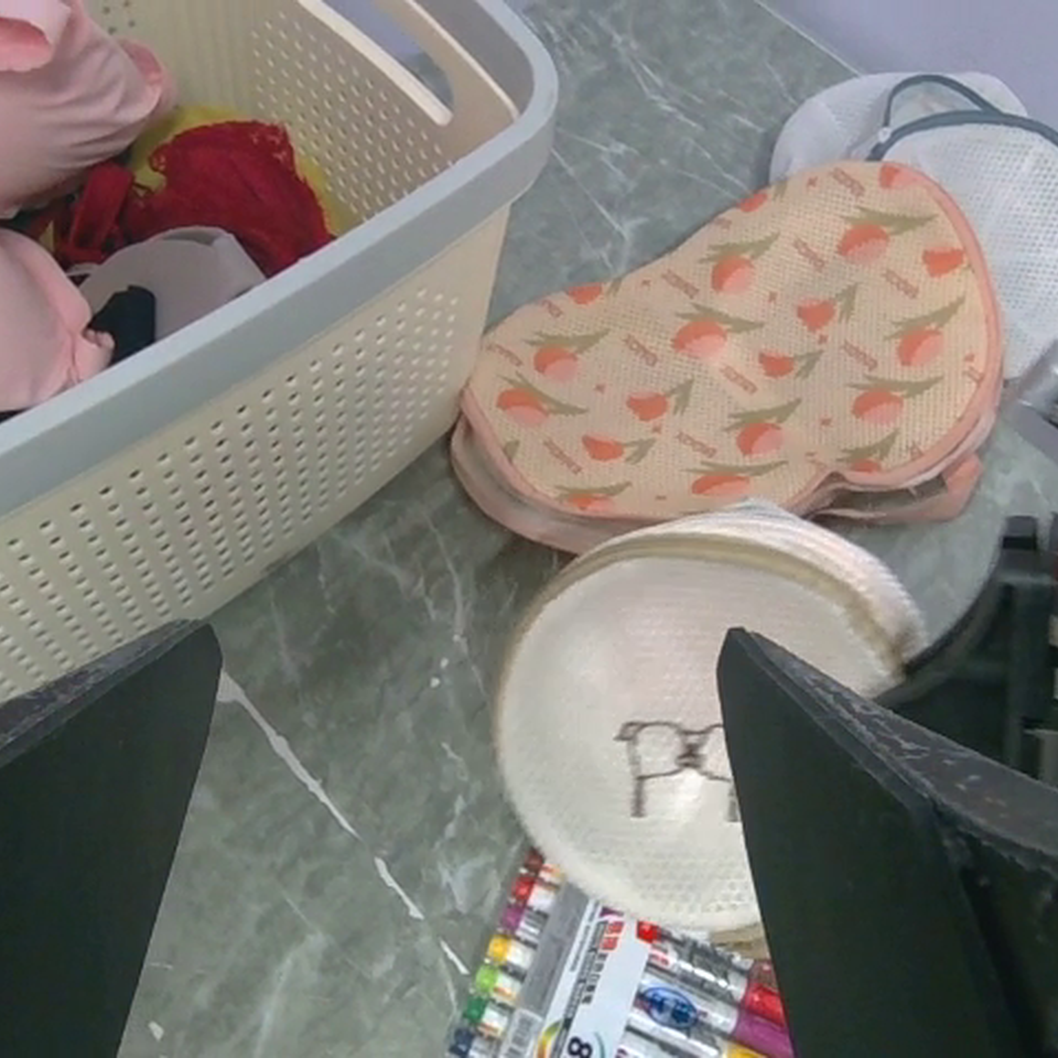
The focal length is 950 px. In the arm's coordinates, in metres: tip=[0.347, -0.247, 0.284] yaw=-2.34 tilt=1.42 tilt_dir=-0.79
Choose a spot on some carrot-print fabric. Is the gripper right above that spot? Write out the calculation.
Carrot-print fabric: pixel (776, 369)
Spot straight below the gripper: (425, 916)
Gap right in the image ≈ 0.176 m
Gap up in the image ≈ 0.277 m
Image right, in the arm's axes = (cos(yaw), sin(yaw)) = (cos(-2.34), sin(-2.34)) = (-0.696, -0.718)
Image up, in the arm's axes = (-sin(yaw), cos(yaw)) = (0.718, -0.696)
Move = gap right * image right + gap up * image up = 0.176 * (-0.696, -0.718) + 0.277 * (0.718, -0.696) = (0.076, -0.319) m
Target = tip + move = (0.347, -0.247) + (0.076, -0.319) = (0.423, -0.566) m
Length of the move = sqrt(0.076^2 + (-0.319)^2) = 0.328 m
Lined up (within 0.02 m)? 0.328 >= 0.02, so no
